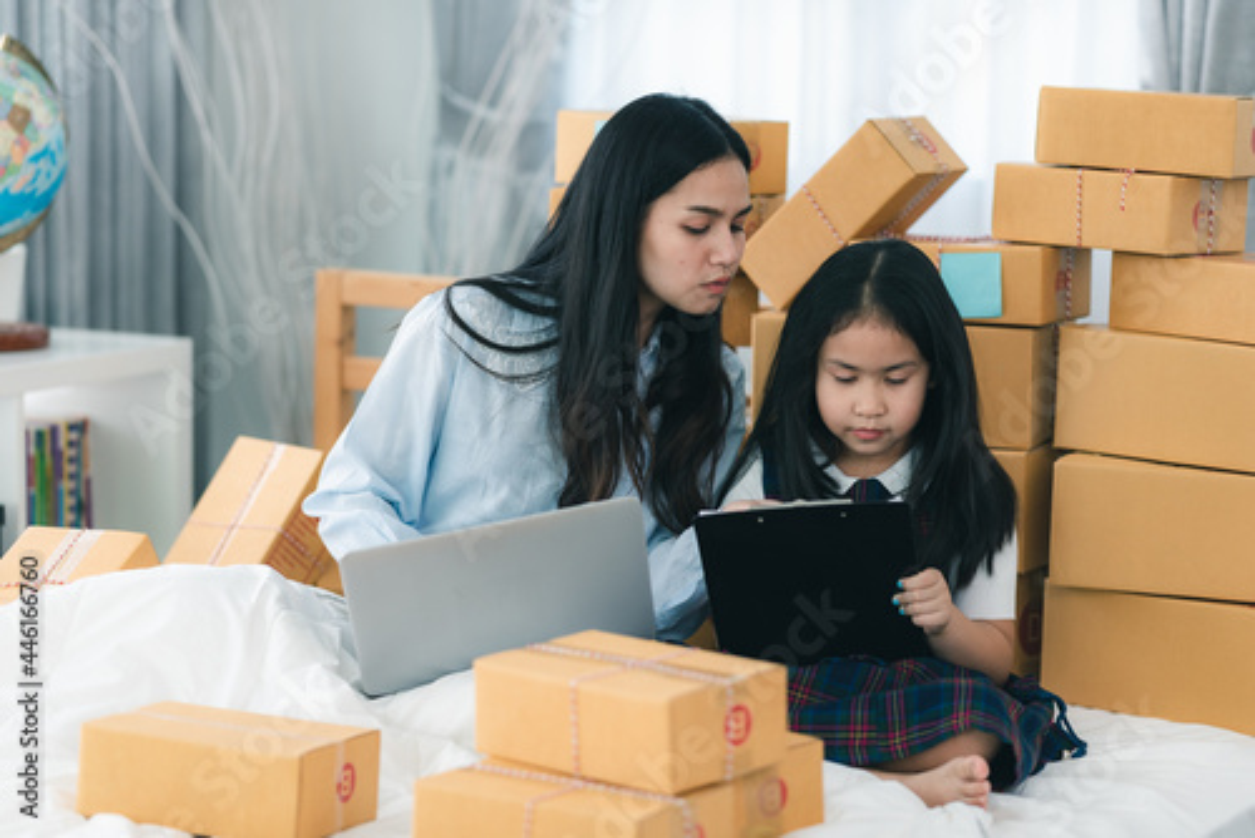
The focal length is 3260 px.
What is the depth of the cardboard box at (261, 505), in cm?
386.4
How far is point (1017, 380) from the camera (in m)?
3.58
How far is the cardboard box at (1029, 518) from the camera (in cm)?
360.9
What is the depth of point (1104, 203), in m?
3.53
